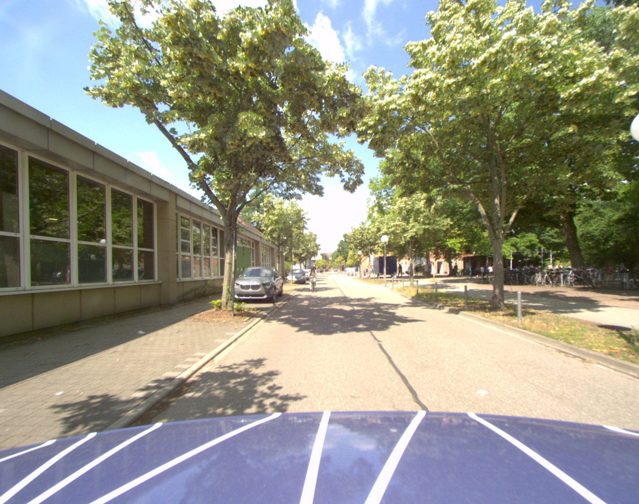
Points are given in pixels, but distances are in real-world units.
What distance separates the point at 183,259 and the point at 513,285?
21581mm

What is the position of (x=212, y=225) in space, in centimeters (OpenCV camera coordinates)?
(-594, -146, 1611)

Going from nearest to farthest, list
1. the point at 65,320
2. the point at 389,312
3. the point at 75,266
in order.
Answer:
the point at 65,320
the point at 75,266
the point at 389,312

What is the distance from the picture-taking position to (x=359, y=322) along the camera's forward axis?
862 cm

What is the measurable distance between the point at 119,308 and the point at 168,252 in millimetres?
2874

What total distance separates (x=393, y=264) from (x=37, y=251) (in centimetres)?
3580

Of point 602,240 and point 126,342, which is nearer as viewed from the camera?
point 126,342

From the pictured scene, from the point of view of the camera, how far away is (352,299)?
15.1 m

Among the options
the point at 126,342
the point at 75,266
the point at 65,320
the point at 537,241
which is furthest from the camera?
the point at 537,241

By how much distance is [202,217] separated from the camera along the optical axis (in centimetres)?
1423

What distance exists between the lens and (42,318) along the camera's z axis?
6.48 m

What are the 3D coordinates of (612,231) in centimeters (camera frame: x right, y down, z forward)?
(2482, -173, 2315)

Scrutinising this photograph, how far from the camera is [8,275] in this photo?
236 inches

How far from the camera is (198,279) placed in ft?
47.8

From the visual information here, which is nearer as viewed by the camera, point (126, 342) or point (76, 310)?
point (126, 342)

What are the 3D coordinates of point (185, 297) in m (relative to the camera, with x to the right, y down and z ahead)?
(-6.08, 2.11, 12.87)

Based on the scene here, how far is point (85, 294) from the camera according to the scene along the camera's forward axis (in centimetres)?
759

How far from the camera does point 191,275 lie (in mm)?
13785

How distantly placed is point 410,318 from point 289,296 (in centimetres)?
909

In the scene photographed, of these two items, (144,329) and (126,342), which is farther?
(144,329)

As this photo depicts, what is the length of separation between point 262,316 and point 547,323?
8440 mm

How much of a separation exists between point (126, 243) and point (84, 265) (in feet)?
8.41

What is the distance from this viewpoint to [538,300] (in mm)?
11863
